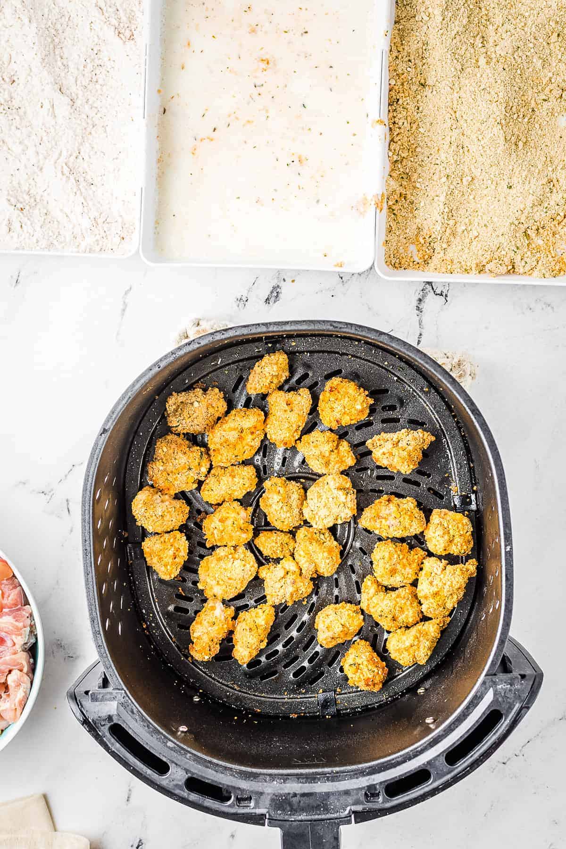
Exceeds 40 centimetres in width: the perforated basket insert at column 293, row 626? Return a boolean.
false
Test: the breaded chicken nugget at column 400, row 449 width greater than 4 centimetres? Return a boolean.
false
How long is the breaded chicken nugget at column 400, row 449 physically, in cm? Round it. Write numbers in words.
four centimetres
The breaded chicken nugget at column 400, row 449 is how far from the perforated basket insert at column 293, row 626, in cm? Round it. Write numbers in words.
thirteen centimetres
